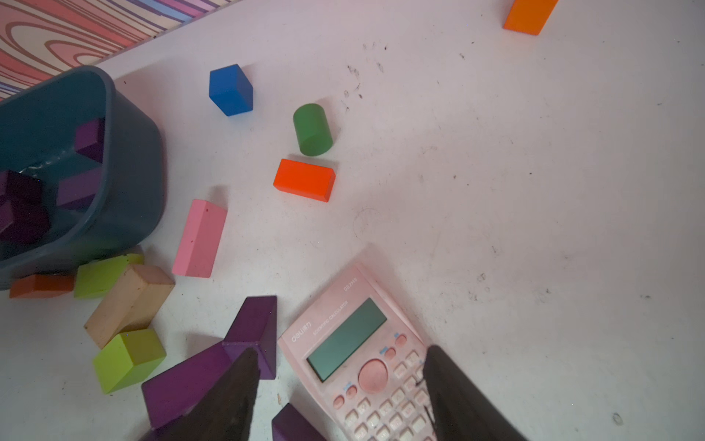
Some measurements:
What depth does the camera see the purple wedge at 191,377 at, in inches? 7.3 inches
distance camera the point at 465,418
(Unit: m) 0.067 meters
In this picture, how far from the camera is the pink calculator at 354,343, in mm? 175 millimeters
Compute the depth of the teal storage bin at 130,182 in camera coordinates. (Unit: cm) 21.3 centimeters
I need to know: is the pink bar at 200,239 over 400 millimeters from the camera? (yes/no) No
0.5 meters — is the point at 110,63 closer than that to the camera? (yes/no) Yes
